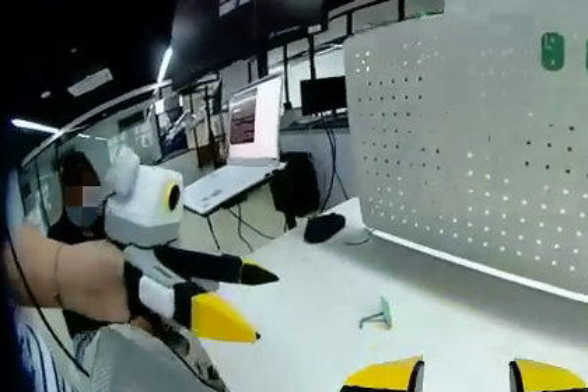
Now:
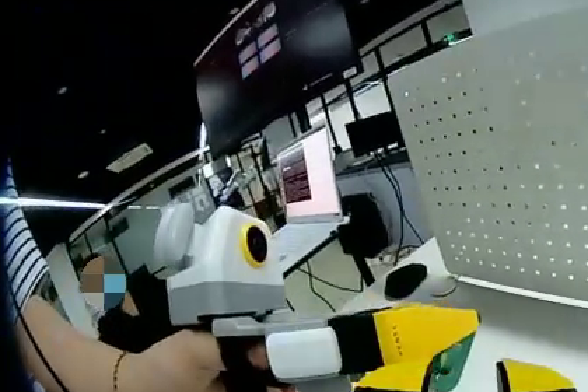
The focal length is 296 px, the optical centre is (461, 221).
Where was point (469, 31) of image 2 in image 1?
[441, 12]
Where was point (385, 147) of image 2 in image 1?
[333, 111]
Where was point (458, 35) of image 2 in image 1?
[429, 14]
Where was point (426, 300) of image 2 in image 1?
[341, 248]
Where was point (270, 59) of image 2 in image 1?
[248, 3]
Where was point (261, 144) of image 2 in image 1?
[216, 88]
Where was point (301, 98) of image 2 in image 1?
[265, 45]
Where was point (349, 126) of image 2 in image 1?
[303, 84]
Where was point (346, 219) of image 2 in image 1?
[282, 164]
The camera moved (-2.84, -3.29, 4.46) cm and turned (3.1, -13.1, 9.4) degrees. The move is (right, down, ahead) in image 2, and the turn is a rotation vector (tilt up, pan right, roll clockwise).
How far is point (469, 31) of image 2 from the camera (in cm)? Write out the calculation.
In image 1: (441, 12)
Lens distortion: too large to triangulate
Depth ~ 318.7 cm
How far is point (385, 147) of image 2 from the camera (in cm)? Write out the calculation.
In image 1: (333, 111)
Lens distortion: too large to triangulate
Depth ~ 289.9 cm
